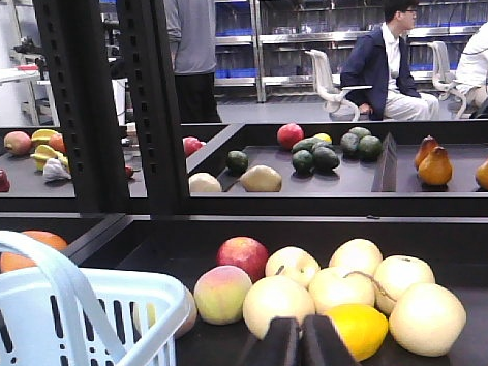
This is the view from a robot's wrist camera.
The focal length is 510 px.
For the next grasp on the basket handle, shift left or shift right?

left

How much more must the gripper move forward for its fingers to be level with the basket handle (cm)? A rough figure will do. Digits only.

16

